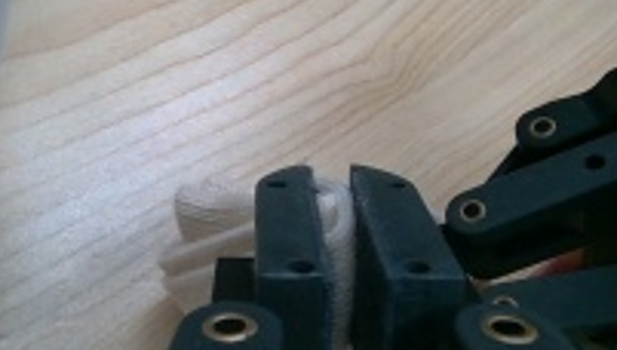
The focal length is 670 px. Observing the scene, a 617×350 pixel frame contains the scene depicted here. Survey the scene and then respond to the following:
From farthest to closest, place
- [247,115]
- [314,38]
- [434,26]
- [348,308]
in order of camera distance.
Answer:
1. [434,26]
2. [314,38]
3. [247,115]
4. [348,308]

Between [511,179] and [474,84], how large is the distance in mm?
113

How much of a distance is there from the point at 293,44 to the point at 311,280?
0.150 m

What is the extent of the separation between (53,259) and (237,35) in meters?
0.095

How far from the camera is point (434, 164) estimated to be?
0.209m

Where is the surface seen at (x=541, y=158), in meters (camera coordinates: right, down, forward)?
(0.047, -0.003, 0.139)

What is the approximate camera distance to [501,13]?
10.86 inches

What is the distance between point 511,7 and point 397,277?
0.772ft

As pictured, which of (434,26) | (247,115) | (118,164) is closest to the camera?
(118,164)

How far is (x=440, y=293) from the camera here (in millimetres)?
74

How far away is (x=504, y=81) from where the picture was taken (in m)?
0.251

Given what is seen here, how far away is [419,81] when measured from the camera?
22.9 cm

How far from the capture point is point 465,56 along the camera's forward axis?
24.9 cm

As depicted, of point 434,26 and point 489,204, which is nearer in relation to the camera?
point 489,204

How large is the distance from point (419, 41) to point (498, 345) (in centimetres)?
19.0

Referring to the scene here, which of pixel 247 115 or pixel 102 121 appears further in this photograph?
pixel 247 115

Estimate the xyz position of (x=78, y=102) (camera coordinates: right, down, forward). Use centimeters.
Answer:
(-5.9, -1.9, 16.8)

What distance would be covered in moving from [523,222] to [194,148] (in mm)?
86

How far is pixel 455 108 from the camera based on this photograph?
22.9 centimetres

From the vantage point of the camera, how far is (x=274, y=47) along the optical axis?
0.209 m

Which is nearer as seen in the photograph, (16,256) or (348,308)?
(348,308)

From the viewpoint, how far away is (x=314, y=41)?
0.219m

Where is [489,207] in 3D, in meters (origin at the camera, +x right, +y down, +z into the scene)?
(0.035, 0.006, 0.132)
